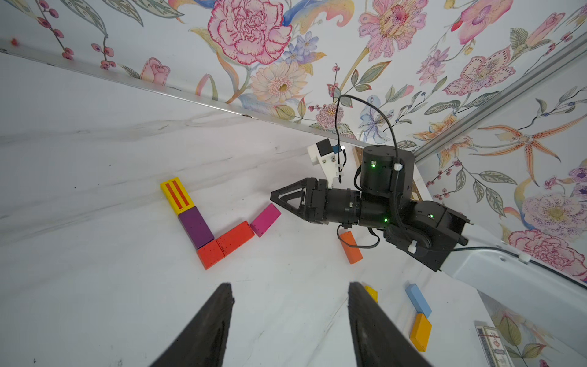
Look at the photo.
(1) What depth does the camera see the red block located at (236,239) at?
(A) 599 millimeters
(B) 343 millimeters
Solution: B
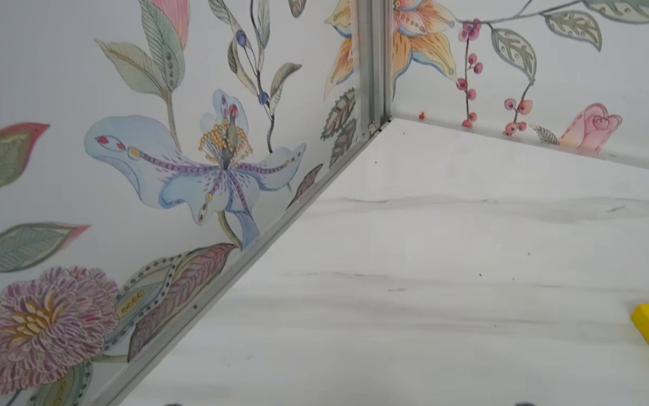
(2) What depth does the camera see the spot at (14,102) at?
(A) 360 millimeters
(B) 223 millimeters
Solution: B
